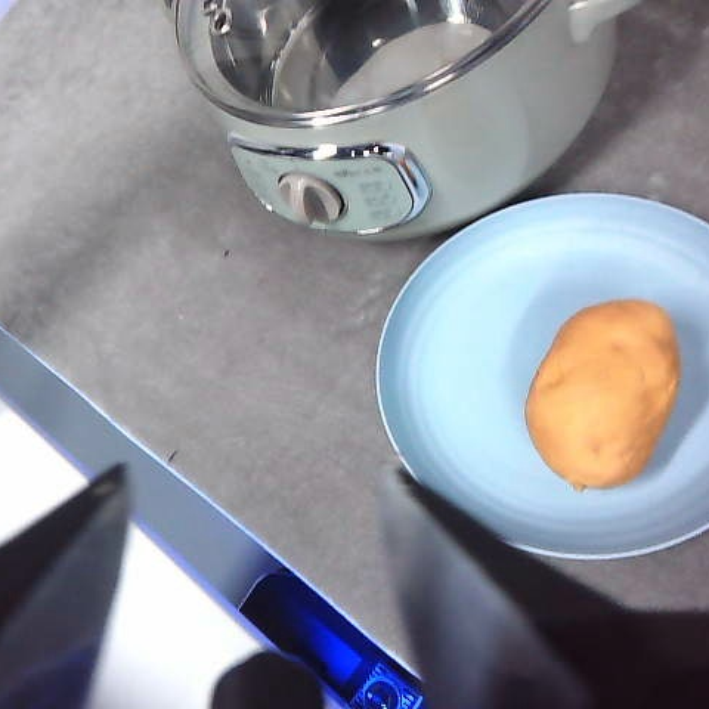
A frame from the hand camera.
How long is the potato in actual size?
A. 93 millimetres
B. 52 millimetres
A

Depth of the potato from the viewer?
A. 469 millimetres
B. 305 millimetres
B

